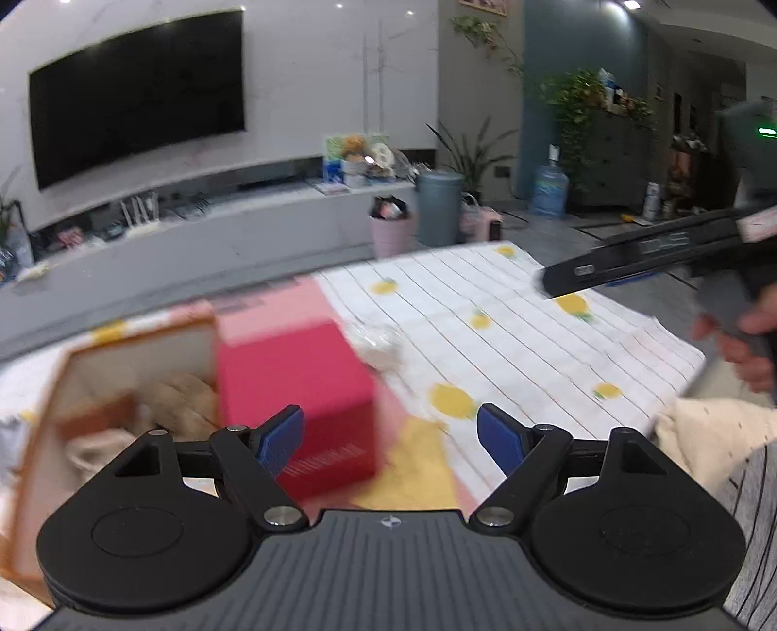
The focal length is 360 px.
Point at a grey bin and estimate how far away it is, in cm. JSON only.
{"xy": [441, 189], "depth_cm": 171.9}
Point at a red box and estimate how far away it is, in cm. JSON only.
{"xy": [309, 369], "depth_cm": 28.6}
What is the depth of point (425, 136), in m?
2.014
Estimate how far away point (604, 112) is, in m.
2.137
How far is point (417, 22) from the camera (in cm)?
157.3
